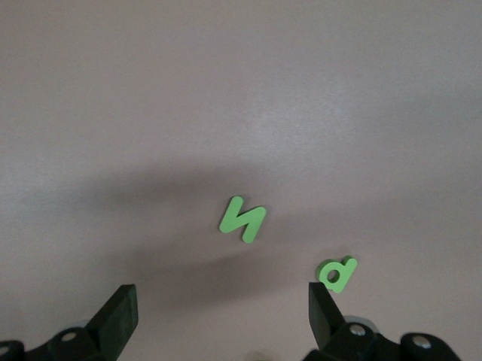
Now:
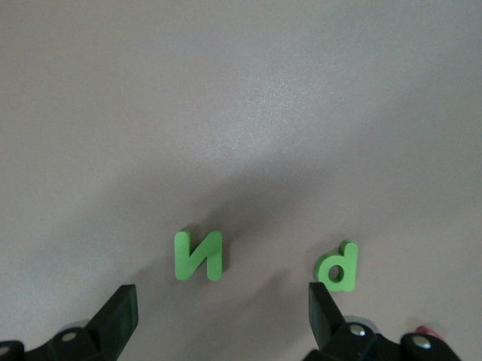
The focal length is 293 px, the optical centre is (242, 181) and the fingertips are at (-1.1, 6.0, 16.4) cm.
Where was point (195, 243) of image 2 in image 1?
[244, 210]
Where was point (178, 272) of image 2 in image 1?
[222, 225]
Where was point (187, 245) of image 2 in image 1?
[239, 208]
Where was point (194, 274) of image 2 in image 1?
[233, 232]
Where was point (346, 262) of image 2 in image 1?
[344, 270]
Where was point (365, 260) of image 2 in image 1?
[361, 273]
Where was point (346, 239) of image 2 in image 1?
[350, 254]
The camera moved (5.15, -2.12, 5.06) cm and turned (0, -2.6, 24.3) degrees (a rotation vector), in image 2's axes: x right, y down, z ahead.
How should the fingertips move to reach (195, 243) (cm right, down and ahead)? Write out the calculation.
In image 1: (244, 210)
Lens distortion: small
Without the rotation = (244, 210) rotated by (0, 2.6, -24.3) degrees = (269, 204)
Parallax in x = 269 - 195 = 74 px
Pixels from centre = 269 - 242 = 27 px
Depth = (focal length * move right - pixels from centre * move ahead) / parallax = (293 * 5.15 - 27 * 5.06) / 74 = (1508.95 - 136.62) / 74 = 1372.33 / 74 = 18.5 cm
Right of the camera = (x - centre x) * depth / focal length = (195 - 242) * 18.5 / 293 = -3.0 cm
Down from the camera = (y - centre y) * depth / focal length = (243 - 181) * 18.5 / 293 = 3.9 cm
From the fingertips = (right, down, depth) - fingertips = (-3.0, 3.9, 18.5) - (-1.1, 6.0, 16.4) = (-1.9, -2.1, 2.1) cm
Would the fingertips close on that exact spot? no
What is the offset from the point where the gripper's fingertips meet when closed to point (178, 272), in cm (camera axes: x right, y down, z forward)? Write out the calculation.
In image 1: (222, 225)
Lens distortion: small
Without the rotation = (222, 225) rotated by (0, 2.6, -24.3) degrees = (255, 227)
Parallax in x = 255 - 178 = 77 px
Pixels from centre = 255 - 242 = 13 px
Depth = (focal length * move right - pixels from centre * move ahead) / parallax = (293 * 5.15 - 13 * 5.06) / 77 = (1508.95 - 65.78) / 77 = 1443.17 / 77 = 18.7 cm
Right of the camera = (x - centre x) * depth / focal length = (178 - 242) * 18.7 / 293 = -4.1 cm
Down from the camera = (y - centre y) * depth / focal length = (272 - 181) * 18.7 / 293 = 5.8 cm
From the fingertips = (right, down, depth) - fingertips = (-4.1, 5.8, 18.7) - (-1.1, 6.0, 16.4) = (-3.0, -0.2, 2.3) cm
Would the fingertips close on that exact spot? no
